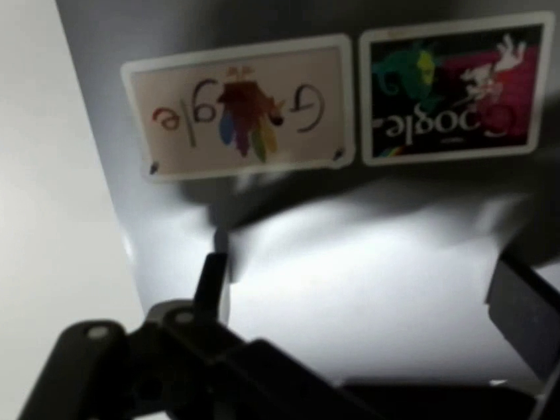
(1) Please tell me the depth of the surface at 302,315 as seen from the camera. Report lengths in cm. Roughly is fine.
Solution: 18 centimeters
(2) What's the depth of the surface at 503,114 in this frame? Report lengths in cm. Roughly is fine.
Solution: 14 centimeters
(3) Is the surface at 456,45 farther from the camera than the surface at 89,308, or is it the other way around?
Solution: the surface at 89,308
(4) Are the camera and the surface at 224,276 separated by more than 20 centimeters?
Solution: no
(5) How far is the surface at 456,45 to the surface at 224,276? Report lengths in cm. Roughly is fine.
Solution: 9 centimeters
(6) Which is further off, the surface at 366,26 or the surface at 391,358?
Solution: the surface at 391,358
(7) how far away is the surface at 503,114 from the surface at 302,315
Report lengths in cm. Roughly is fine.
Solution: 9 centimeters
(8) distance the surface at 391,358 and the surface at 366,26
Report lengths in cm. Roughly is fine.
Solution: 12 centimeters
